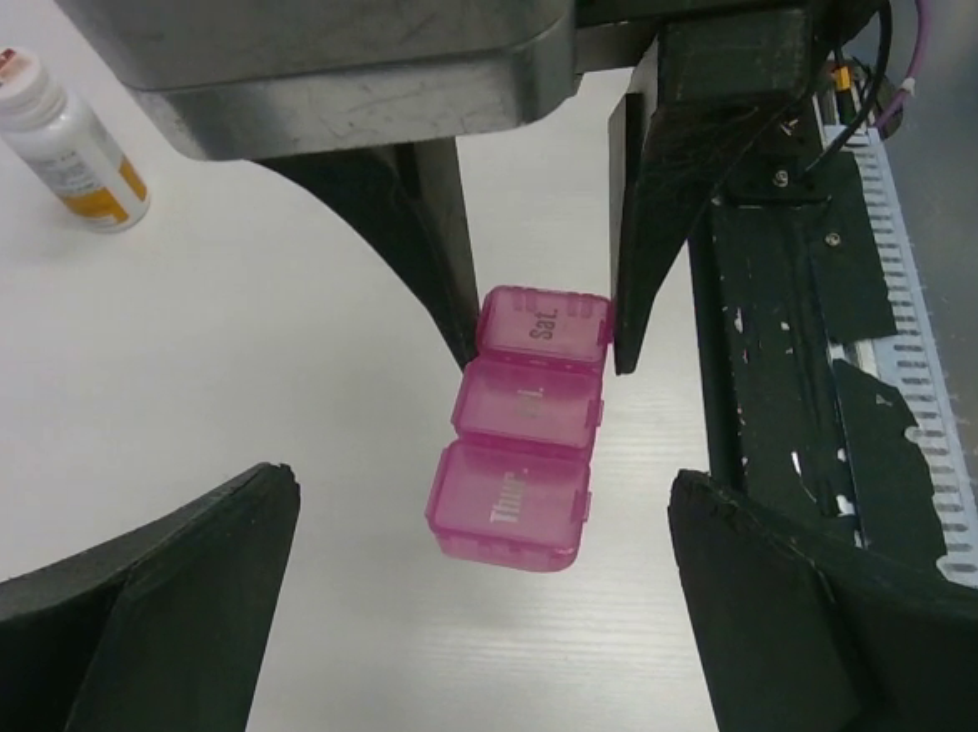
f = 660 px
Operator: Would the white bottle at (x=47, y=124) mostly fit inside a crop of the image's right half?
Robot: no
Operator: Suppose the white bottle at (x=47, y=124) were carried across to the other side of the gripper. Would the gripper then be to the right of it, as the camera sees it?
Robot: no
